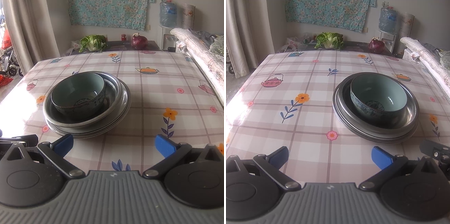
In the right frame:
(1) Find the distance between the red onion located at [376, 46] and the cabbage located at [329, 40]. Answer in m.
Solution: 0.26 m
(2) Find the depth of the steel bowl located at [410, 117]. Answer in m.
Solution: 0.24 m
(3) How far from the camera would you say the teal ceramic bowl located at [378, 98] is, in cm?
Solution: 29 cm
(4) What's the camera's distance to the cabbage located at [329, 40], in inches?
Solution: 25 in
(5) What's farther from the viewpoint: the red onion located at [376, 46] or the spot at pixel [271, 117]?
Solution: the red onion located at [376, 46]
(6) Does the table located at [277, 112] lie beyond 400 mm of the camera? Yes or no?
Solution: no
